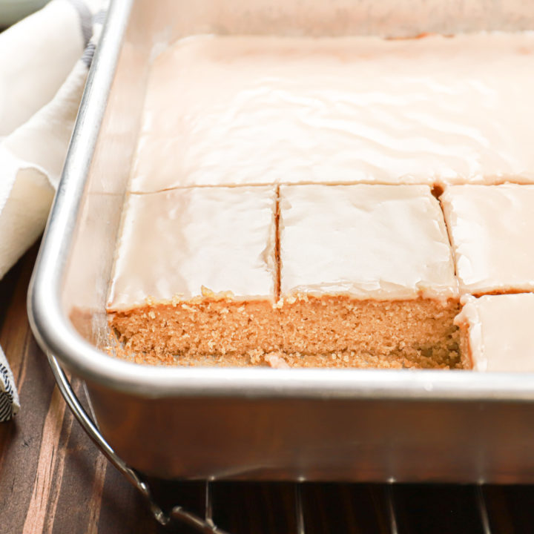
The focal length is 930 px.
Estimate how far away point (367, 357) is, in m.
0.312
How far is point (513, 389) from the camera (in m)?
0.231
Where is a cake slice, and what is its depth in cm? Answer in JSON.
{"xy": [368, 274], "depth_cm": 29.7}
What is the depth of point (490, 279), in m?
0.292
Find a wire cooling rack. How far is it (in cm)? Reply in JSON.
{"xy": [334, 509], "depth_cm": 29.7}
